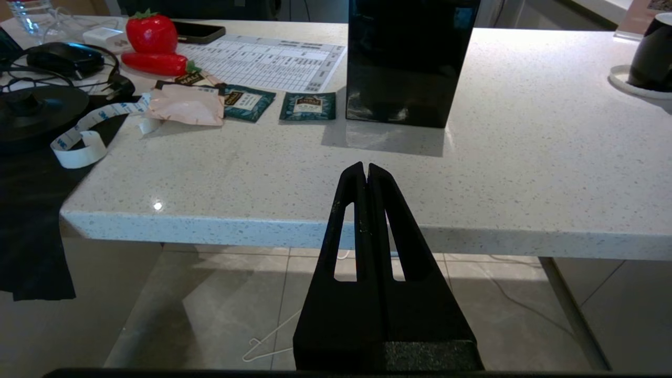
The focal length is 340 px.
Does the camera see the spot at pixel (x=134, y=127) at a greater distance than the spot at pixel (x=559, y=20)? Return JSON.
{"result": false}

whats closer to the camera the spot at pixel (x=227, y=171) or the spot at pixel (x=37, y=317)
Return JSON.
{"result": "spot at pixel (x=227, y=171)"}

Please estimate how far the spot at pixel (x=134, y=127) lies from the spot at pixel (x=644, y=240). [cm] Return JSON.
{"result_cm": 57.2}

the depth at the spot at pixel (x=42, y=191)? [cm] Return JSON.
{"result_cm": 34.2}

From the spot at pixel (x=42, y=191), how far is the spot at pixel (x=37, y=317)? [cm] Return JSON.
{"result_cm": 73.1}

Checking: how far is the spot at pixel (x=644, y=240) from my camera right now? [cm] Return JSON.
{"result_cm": 32.0}

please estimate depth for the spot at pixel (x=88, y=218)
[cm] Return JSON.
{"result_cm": 33.0}

